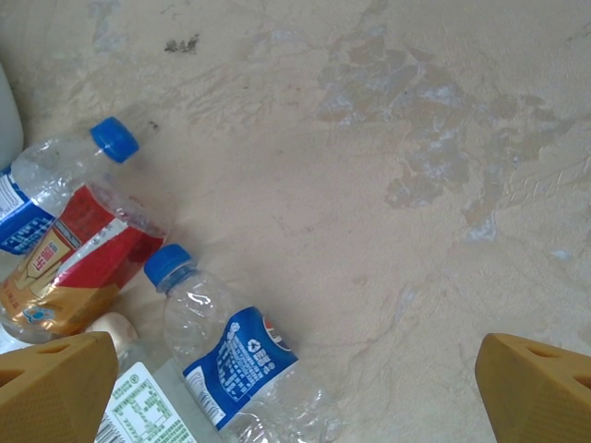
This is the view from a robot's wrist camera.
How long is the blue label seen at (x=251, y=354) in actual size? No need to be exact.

60 millimeters

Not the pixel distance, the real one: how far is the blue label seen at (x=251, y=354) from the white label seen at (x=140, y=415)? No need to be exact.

77 millimeters

